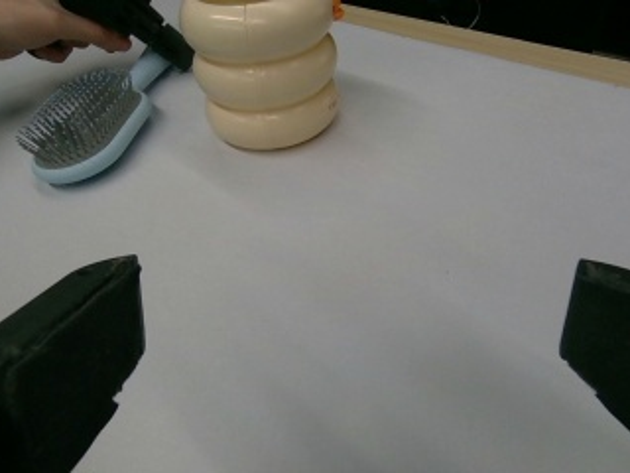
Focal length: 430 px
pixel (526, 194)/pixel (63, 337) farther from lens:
Pixel (526, 194)
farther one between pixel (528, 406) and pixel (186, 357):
Pixel (186, 357)
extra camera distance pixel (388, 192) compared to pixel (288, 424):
9.6 cm
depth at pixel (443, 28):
49.5 cm
